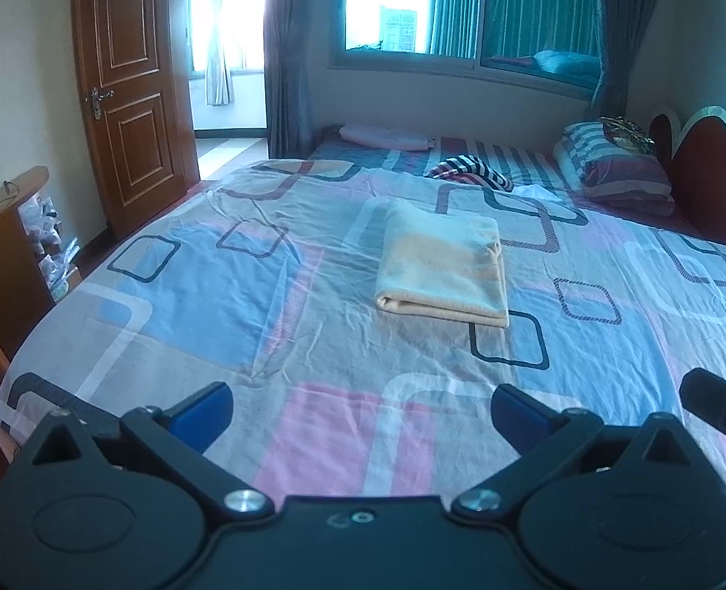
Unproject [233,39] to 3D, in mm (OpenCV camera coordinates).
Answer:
(-1209, -2378, 3007)

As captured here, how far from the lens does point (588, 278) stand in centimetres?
53.1

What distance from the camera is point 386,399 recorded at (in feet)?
1.065

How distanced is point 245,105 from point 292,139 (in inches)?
64.43

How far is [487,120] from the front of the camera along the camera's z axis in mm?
2033

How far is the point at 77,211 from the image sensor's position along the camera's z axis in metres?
1.868

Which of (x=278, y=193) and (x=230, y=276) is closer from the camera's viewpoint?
(x=230, y=276)

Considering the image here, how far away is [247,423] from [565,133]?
7.314 feet

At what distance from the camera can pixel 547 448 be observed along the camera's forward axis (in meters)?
0.077

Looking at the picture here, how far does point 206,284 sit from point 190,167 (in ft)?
8.517

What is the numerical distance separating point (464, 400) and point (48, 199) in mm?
2173

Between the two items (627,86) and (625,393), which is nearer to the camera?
(625,393)

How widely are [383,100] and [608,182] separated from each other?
1299 mm

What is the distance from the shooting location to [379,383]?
1.110 feet

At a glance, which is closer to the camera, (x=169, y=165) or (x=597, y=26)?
(x=597, y=26)

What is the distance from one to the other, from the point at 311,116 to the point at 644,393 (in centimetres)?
223.1

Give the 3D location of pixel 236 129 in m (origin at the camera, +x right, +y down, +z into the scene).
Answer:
(-1.235, -1.599, 3.487)

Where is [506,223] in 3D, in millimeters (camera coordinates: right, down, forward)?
(251, -126, 661)

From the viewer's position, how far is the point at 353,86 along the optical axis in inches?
80.90

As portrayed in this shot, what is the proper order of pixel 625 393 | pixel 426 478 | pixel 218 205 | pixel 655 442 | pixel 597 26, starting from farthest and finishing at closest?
pixel 597 26 → pixel 218 205 → pixel 625 393 → pixel 426 478 → pixel 655 442

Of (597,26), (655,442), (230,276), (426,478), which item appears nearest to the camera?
(655,442)

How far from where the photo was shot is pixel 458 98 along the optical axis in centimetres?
199.6

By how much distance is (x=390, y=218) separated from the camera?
55.2 cm
